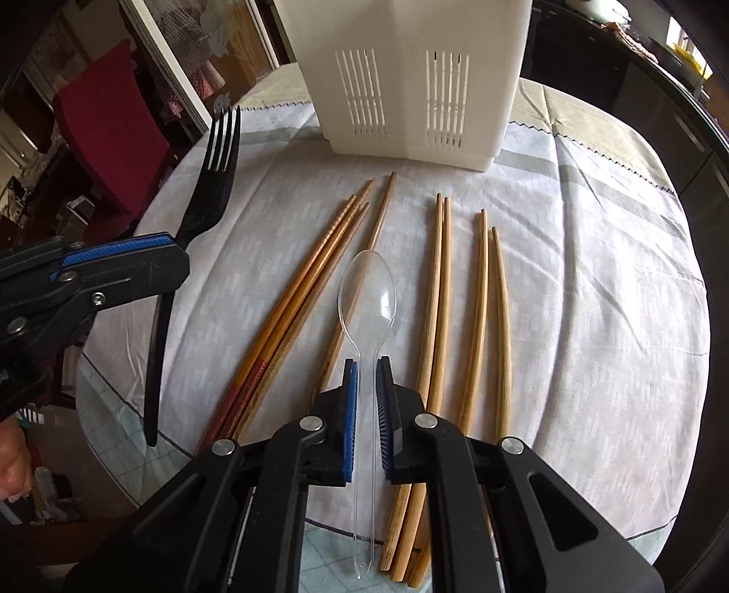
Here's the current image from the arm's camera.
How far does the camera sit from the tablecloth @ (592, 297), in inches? Roughly 5.4 in.
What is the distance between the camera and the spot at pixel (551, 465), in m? 0.110 m or so.
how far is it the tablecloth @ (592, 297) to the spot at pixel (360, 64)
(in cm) roughly 20.4 cm
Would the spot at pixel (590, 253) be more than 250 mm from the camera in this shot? No.
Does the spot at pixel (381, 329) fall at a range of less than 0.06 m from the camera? No.
